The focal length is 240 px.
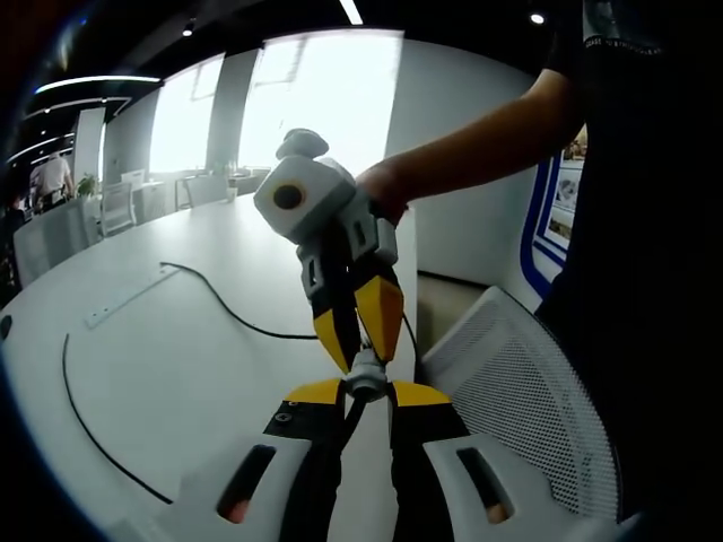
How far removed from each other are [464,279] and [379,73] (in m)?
2.37

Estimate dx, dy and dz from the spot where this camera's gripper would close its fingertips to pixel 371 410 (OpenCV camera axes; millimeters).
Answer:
(4, 113, 150)

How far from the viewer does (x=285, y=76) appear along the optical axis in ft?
6.62

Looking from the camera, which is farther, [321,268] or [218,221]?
[218,221]

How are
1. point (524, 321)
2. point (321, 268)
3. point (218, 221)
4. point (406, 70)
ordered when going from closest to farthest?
point (321, 268) < point (524, 321) < point (218, 221) < point (406, 70)

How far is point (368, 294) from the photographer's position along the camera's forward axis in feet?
0.47

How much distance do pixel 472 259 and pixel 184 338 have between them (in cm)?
240.9

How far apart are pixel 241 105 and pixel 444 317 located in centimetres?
344.1

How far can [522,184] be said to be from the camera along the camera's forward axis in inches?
71.27

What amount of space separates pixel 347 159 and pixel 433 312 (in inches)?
68.48

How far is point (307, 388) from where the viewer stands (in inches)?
3.72

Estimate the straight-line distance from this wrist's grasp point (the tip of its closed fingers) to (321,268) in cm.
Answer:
10.4

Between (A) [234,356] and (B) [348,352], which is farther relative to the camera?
(A) [234,356]

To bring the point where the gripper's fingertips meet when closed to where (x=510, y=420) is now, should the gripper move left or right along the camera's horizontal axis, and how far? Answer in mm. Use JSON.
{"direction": "right", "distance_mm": 142}

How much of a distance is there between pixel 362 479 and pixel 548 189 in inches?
84.59

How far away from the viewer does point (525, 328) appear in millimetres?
216

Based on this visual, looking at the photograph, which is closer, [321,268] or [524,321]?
[321,268]

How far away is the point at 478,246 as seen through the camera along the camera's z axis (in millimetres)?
2183

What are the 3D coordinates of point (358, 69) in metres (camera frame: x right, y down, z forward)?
(-0.071, -2.166, 1.846)

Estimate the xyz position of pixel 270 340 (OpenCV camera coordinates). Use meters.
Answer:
(-0.150, 0.105, 0.347)

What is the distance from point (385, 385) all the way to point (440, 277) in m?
2.50

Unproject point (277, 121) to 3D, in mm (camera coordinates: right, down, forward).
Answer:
(-1044, -1808, 2280)

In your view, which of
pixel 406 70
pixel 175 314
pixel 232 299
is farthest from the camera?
pixel 406 70

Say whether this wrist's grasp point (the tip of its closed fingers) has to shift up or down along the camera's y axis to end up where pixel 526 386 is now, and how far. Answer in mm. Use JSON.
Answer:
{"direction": "down", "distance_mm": 56}

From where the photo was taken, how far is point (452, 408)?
77mm

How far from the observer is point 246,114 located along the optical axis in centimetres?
229.6

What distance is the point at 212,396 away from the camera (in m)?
0.23
